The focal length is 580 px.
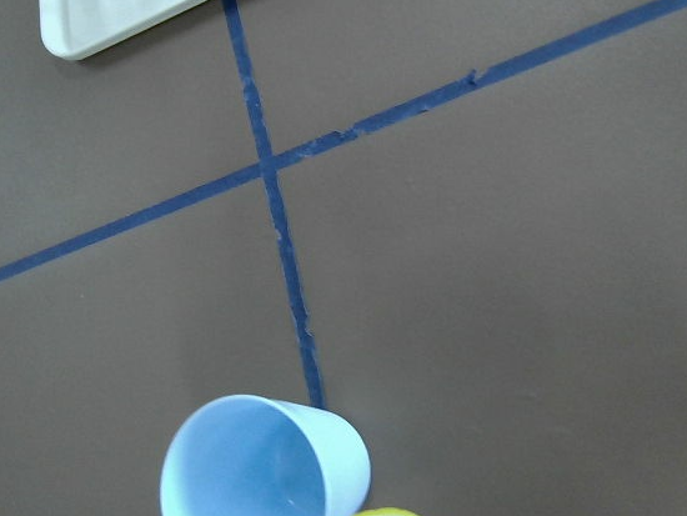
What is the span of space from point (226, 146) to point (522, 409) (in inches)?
9.18

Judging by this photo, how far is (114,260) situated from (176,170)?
0.07 meters

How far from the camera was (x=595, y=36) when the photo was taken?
0.30m

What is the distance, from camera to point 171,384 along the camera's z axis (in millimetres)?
349

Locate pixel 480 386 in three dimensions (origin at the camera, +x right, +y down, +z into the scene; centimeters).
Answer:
(6.8, 6.4, 28.7)

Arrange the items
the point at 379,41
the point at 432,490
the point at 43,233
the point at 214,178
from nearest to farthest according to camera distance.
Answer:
the point at 432,490
the point at 379,41
the point at 214,178
the point at 43,233

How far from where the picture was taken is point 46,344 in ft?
1.27

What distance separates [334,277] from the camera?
12.80 inches

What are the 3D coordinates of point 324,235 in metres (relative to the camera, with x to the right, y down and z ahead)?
(-0.011, -0.013, 0.332)

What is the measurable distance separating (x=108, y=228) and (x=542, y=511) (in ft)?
1.02

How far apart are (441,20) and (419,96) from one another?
47 mm

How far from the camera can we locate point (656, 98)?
0.28 metres

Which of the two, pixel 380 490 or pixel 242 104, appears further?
pixel 242 104

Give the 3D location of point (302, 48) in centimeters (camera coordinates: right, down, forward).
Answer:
(-2.5, -13.1, 36.2)

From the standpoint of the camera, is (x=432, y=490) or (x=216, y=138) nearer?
(x=432, y=490)

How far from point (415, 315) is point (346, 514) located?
10.4cm

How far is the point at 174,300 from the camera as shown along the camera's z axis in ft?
1.18

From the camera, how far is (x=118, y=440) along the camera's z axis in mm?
355

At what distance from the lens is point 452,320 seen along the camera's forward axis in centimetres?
29.8

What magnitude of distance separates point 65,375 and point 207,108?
0.20m

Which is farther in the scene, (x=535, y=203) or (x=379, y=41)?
(x=379, y=41)

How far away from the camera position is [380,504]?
0.961ft

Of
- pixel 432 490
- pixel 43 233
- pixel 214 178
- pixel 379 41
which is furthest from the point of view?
pixel 43 233
